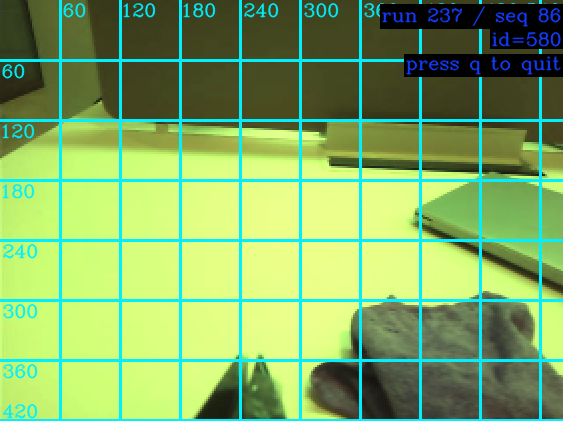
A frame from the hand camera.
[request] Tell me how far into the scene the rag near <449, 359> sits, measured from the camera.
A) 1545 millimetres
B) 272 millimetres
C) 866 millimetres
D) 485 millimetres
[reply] B
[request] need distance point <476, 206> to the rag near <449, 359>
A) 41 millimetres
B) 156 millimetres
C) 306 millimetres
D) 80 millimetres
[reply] C
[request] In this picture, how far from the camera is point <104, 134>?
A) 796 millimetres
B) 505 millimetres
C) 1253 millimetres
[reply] A
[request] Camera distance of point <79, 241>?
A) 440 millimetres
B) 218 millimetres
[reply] A
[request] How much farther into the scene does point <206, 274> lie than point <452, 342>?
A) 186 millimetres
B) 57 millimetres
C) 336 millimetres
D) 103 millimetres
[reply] D
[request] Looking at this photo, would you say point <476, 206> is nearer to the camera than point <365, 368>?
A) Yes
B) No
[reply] B
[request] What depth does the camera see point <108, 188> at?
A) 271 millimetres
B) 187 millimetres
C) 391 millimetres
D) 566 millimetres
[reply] D
